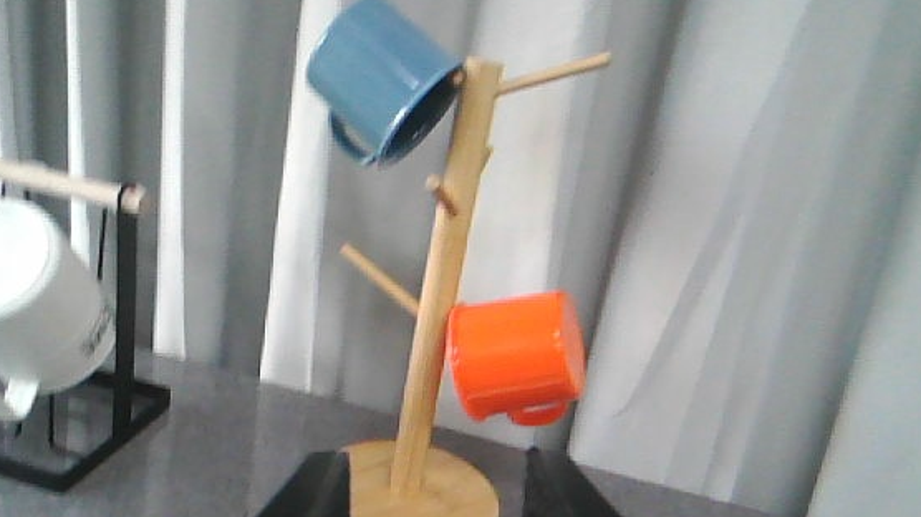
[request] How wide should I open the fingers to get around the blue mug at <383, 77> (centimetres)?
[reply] 8.0 centimetres
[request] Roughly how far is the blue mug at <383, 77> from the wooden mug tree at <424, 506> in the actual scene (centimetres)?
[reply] 27.6 centimetres
